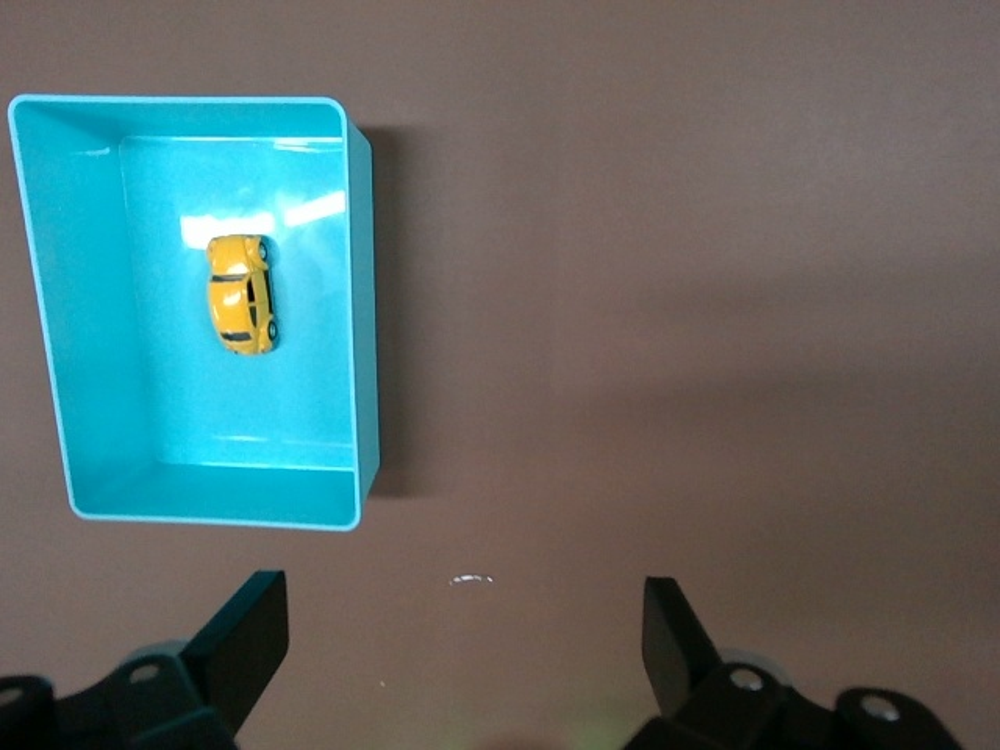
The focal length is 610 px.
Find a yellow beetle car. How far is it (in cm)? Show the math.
Pixel: (241, 303)
Opposite edges: (233, 236), (247, 353)
Size in pixels = √((247 - 233)² + (353 - 236)²) = 118 px
Physical size ≈ 10.0 cm
Distance = focal length · physical size / size in pixels = 610 · 10.0 / 118 = 51.7 cm
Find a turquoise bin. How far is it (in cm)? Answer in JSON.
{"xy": [182, 430], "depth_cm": 58.1}
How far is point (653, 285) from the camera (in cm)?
52.7
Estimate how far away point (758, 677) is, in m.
0.105
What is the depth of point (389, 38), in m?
0.491
